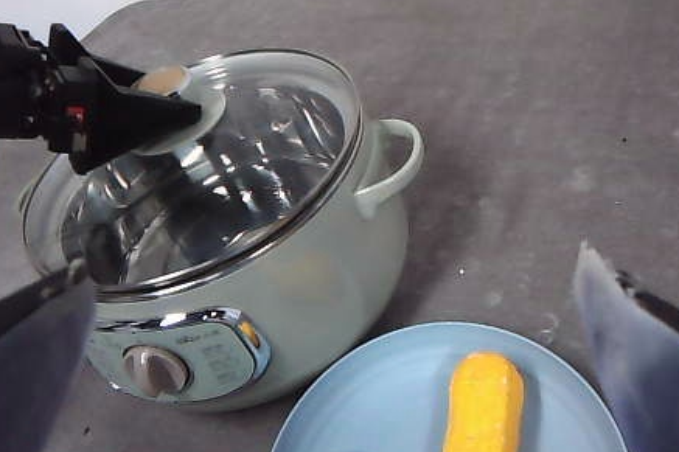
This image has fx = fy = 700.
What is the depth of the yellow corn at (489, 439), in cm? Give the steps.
True size ≈ 3.7 cm
Edge pixels: (446, 434), (517, 443)
Size in pixels = √((517 − 446)² + (443 − 434)²) = 72 px
Depth = focal length × true size ÷ size in pixels = 700 × 3.7 ÷ 72 = 36.0 cm
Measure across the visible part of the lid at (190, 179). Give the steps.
True size ≈ 22.4 cm
Edge pixels: (56, 271), (345, 75)
Size in pixels = √((345 − 56)² + (271 − 75)²) = 349 px
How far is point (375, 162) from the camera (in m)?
0.44
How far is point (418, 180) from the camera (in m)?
0.59
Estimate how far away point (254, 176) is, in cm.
55.2
